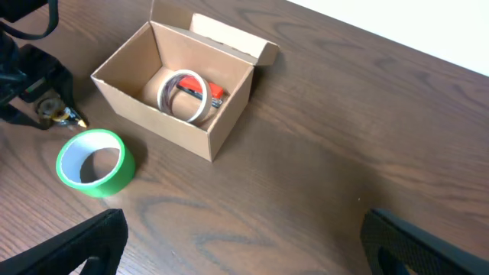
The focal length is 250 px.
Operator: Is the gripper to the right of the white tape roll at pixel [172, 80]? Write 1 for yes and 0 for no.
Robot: 1
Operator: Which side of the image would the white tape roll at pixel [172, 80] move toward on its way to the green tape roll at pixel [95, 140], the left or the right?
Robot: left
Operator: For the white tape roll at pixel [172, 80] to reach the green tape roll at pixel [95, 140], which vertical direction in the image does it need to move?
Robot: down
